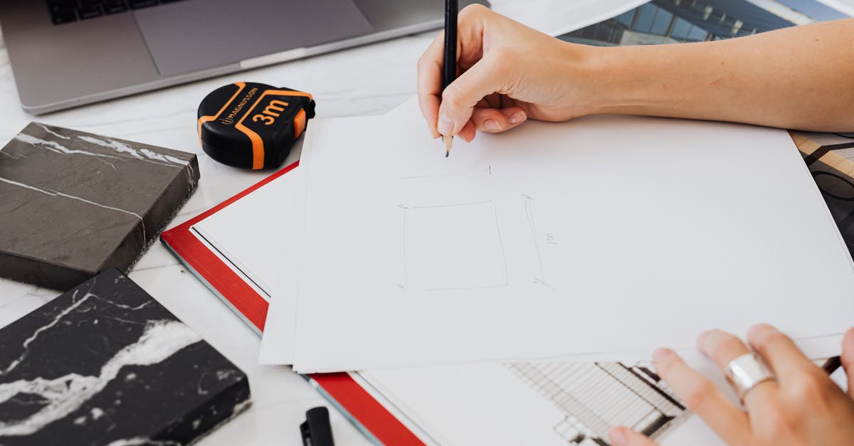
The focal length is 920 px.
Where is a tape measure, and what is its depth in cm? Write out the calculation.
Location: (252, 124)
Edge pixels: (198, 131), (313, 114)
Apparent size = sqrt((313 - 198)^2 + (131 - 114)^2) = 116 px
True size ≈ 6.8 cm
Distance from the camera = focal length * true size / apparent size = 920 * 6.8 / 116 = 53.9 cm
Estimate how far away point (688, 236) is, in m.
0.474
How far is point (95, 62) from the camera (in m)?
0.604
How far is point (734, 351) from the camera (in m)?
0.414
